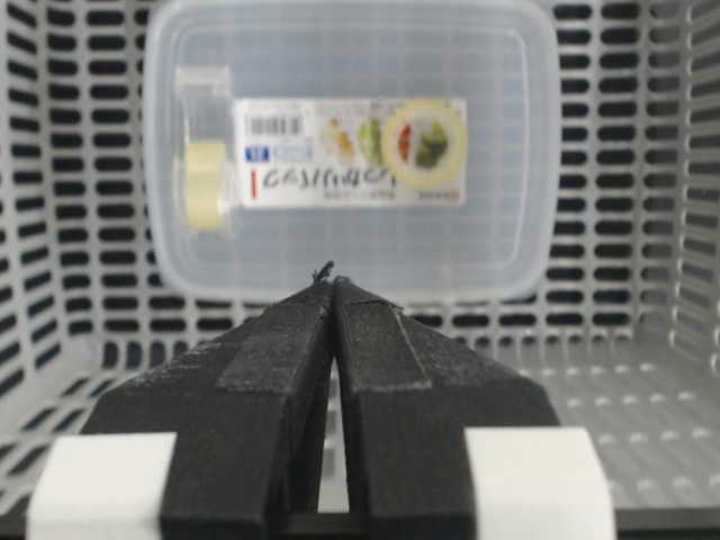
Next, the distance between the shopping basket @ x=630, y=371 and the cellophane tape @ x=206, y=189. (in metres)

~0.28 m

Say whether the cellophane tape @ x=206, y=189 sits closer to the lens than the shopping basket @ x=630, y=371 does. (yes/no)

Yes.

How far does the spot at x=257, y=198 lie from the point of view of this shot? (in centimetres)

Estimated at 37 cm.

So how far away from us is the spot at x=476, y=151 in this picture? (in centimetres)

37 cm.

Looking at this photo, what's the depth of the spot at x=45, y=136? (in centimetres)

About 41 cm.

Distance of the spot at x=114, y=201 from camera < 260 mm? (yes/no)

No.

